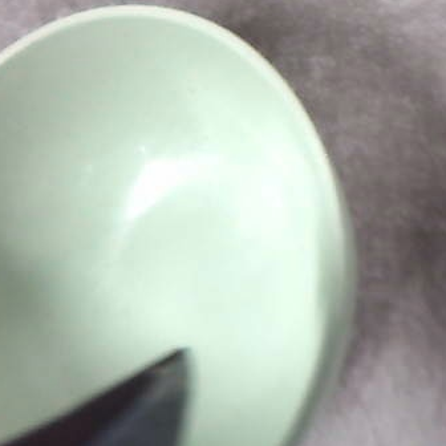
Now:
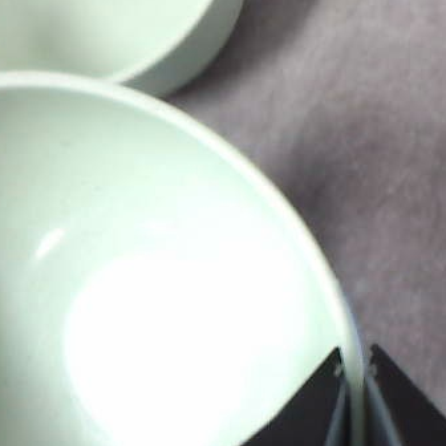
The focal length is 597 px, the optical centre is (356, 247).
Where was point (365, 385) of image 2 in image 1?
on the gripper
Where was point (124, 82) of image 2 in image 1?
out of view
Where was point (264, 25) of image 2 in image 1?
out of view
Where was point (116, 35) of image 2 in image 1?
out of view
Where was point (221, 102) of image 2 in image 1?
out of view
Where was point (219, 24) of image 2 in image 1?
out of view
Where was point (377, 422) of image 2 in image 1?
on the gripper
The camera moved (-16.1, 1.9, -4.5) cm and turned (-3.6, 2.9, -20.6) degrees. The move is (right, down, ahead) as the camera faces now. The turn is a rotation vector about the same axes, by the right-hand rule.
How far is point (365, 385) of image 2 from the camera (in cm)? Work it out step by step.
Same point in image 1: it moves with the camera, so can't triangulate
Depth by eye: about 11.3 cm
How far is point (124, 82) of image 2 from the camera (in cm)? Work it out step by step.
Same point in image 1: out of view, so can't triangulate
Depth by eye: about 23.8 cm
